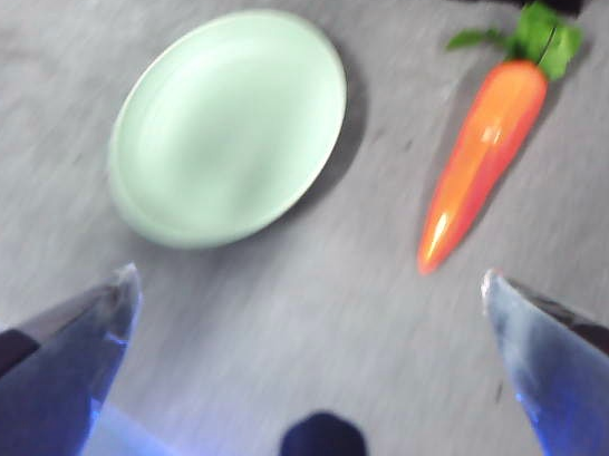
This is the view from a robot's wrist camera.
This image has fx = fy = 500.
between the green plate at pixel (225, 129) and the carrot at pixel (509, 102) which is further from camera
The green plate is the more distant one.
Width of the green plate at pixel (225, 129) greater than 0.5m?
Nope
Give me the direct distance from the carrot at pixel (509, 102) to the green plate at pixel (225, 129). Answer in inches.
That's roughly 8.7in.
